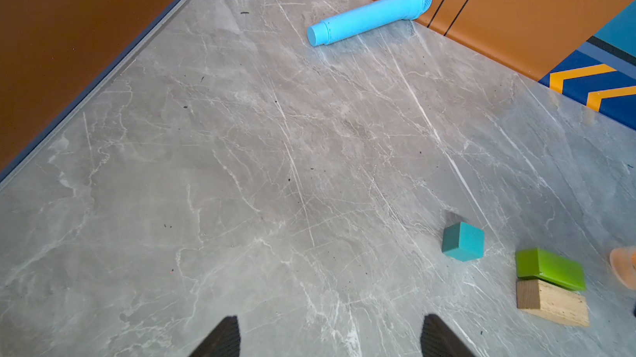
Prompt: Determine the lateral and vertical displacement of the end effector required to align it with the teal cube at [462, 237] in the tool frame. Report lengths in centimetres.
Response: right by 14.4cm, down by 8.9cm

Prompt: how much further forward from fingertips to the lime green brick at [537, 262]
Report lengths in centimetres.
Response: 16.1cm

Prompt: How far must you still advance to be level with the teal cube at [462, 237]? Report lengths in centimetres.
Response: 16.4cm

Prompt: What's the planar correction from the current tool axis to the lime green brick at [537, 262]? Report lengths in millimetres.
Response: right by 235mm, down by 121mm

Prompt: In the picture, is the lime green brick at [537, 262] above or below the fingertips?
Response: above

